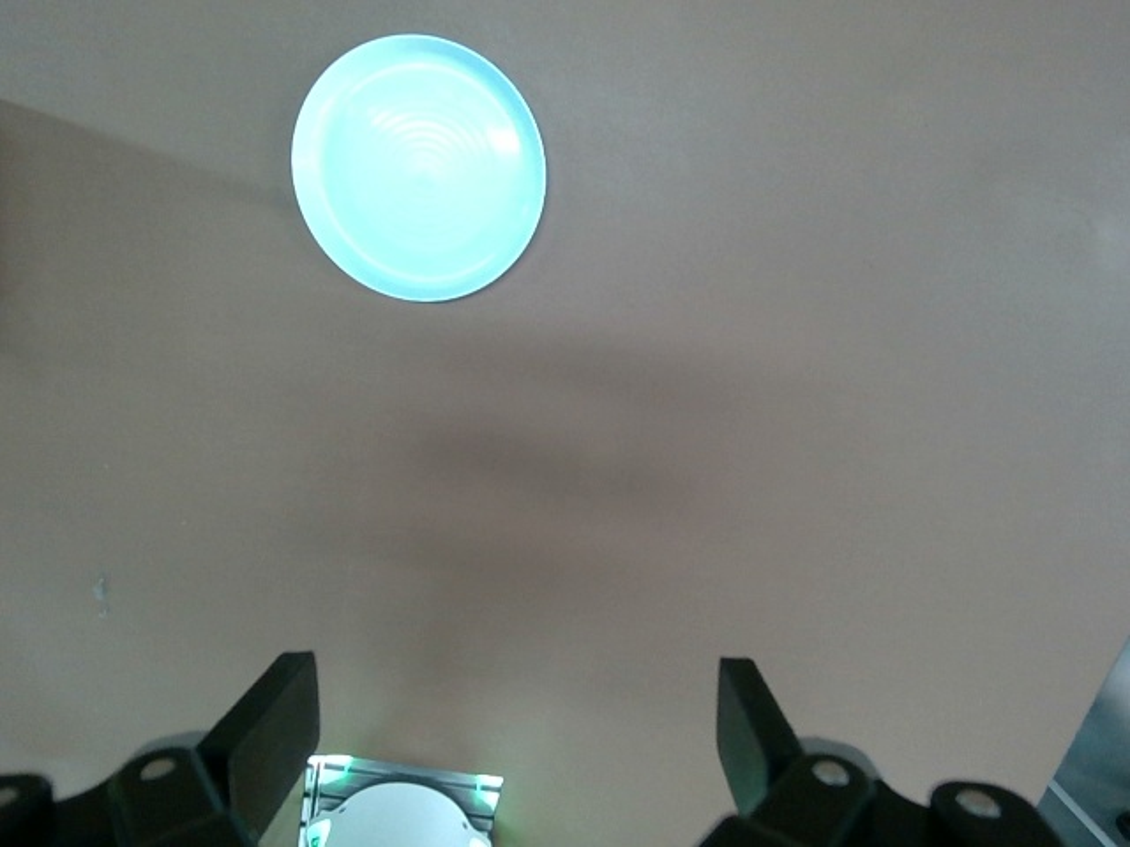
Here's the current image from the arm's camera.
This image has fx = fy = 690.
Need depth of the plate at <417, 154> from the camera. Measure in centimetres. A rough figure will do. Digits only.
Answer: 51
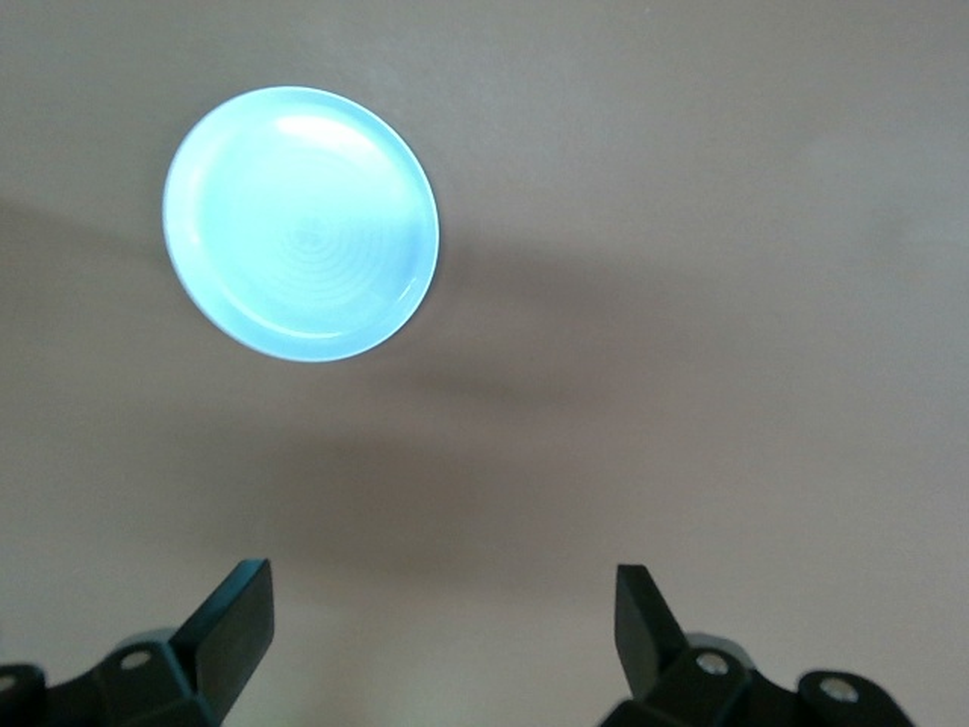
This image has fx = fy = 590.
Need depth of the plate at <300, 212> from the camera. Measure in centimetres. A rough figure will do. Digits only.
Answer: 41
